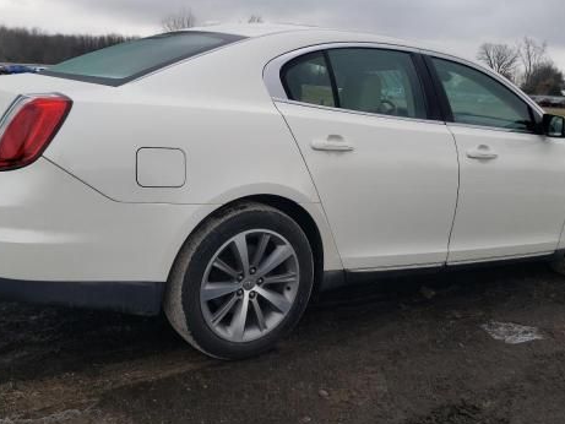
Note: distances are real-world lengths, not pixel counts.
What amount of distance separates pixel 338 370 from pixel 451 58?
6.71ft

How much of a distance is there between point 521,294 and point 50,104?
132 inches

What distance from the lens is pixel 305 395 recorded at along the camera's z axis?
2915 millimetres

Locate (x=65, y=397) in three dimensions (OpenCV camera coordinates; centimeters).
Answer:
(-91, 78, 275)

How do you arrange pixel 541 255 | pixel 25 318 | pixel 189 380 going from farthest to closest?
1. pixel 541 255
2. pixel 25 318
3. pixel 189 380

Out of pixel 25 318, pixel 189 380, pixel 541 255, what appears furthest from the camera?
pixel 541 255

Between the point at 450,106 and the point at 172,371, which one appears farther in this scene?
the point at 450,106

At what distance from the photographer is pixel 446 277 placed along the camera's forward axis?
4744mm

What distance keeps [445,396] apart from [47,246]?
186 cm

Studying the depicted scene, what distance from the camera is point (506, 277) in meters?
4.86

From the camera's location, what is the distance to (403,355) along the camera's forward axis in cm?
338

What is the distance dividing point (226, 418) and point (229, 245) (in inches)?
29.7

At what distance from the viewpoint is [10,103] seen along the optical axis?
271 centimetres

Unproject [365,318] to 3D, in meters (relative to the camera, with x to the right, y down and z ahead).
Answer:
(0.49, 0.62, 3.86)

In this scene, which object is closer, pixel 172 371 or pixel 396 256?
pixel 172 371

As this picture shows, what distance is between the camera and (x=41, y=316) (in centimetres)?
354

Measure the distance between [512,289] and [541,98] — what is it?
6465 centimetres

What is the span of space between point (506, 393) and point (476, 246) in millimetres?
1131

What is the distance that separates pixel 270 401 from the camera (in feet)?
9.33

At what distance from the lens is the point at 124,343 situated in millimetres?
3304

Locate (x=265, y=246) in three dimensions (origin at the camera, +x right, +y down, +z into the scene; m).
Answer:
(-0.08, 0.17, 3.10)

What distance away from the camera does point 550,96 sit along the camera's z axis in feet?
243

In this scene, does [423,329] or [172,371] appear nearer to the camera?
[172,371]
